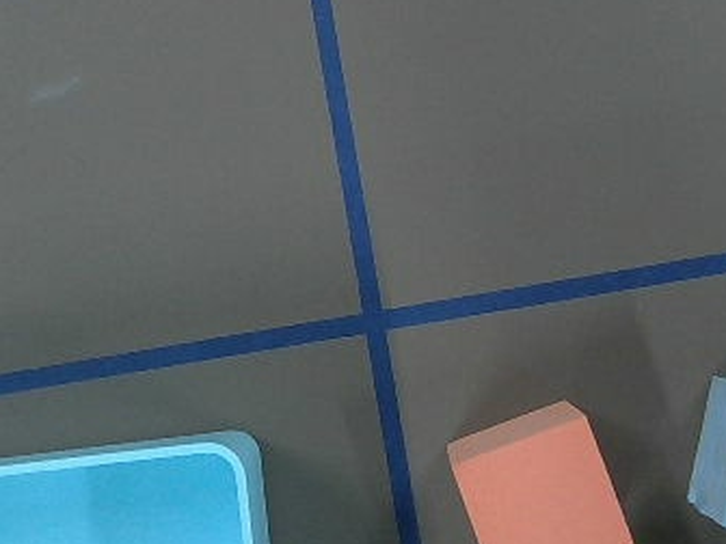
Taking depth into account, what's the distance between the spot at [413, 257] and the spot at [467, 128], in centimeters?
~7.1 centimeters.
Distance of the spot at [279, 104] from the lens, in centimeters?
~50.3 centimeters.
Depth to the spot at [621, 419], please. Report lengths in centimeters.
~49.7 centimeters.
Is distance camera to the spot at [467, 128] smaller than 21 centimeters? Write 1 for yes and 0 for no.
0
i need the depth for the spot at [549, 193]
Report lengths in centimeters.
~49.8 centimeters.
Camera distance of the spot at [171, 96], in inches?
~19.9 inches.
